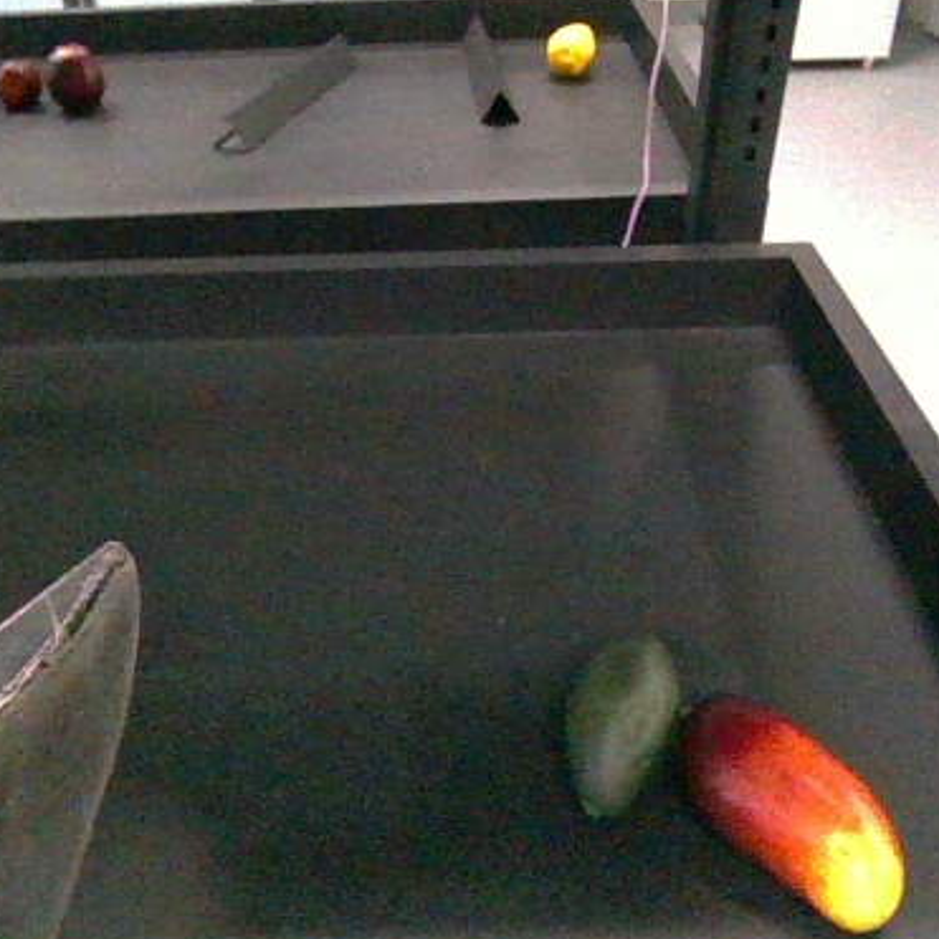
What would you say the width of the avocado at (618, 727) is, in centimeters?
Looks like 5.3 centimeters.
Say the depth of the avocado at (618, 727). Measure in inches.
That's 19.7 inches.
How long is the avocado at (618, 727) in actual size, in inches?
It measures roughly 3.7 inches.
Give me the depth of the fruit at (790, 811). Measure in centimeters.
It's about 46.0 centimeters away.
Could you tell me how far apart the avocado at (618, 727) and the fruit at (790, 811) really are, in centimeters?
Approximately 8.7 centimeters.
